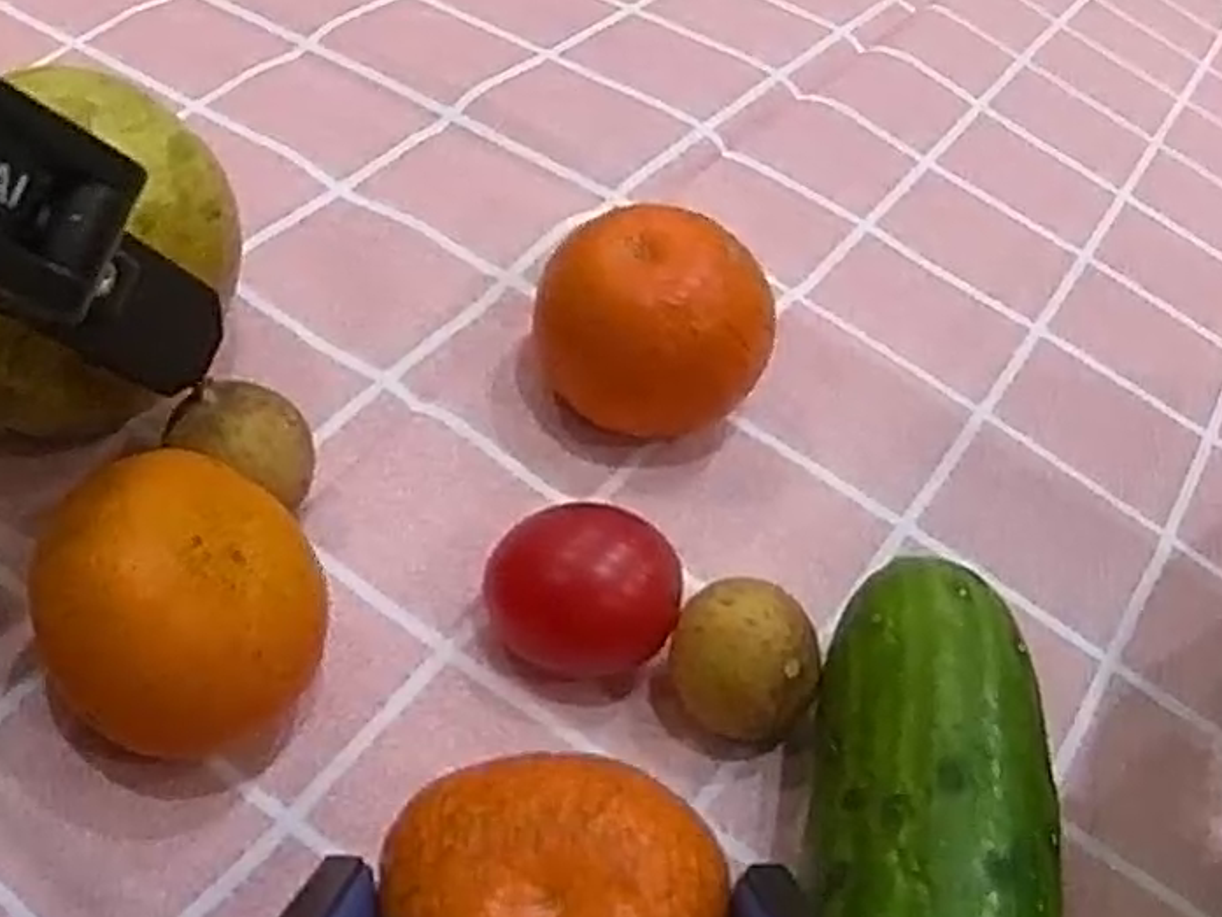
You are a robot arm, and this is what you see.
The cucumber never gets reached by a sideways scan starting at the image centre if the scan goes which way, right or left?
left
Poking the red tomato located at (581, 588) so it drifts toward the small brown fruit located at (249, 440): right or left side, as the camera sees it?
right
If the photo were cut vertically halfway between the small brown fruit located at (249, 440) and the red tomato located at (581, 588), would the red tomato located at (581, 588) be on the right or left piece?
right
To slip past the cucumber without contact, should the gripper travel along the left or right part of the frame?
left
